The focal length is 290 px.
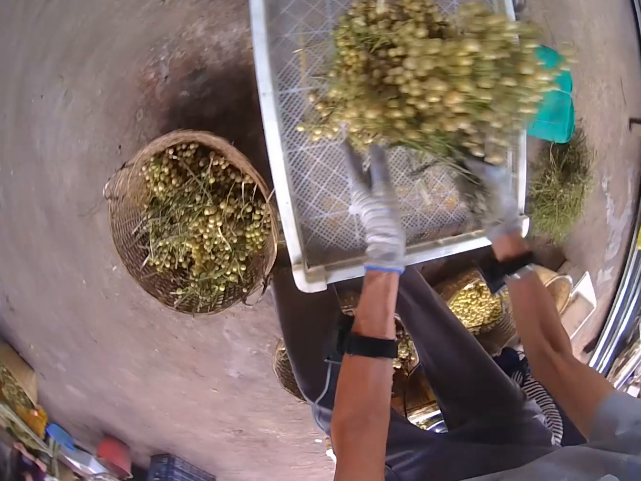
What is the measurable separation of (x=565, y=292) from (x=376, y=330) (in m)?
1.350

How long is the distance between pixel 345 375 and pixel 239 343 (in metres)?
0.902

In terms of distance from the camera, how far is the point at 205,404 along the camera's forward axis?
121.5 cm

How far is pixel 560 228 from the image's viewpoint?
3.149ft

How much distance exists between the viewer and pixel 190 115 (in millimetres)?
782

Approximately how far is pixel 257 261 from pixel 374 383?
1.966 feet

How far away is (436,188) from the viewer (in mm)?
627

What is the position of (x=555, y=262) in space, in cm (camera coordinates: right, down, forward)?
(119.7, 12.3, 114.8)

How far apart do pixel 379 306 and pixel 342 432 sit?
0.518 feet

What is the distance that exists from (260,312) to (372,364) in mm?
811

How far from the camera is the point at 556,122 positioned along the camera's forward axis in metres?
0.708

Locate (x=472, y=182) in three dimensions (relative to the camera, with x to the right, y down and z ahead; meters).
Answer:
(0.217, -0.084, 0.376)

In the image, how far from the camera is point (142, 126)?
0.783m

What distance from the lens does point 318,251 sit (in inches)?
25.22

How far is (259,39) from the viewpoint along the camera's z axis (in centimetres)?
42.7

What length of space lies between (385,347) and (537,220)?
1.100 metres

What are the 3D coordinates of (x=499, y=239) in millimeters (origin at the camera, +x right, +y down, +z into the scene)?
(272, 0, 387)

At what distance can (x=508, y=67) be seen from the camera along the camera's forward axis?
0.275 metres

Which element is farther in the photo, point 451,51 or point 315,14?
point 315,14
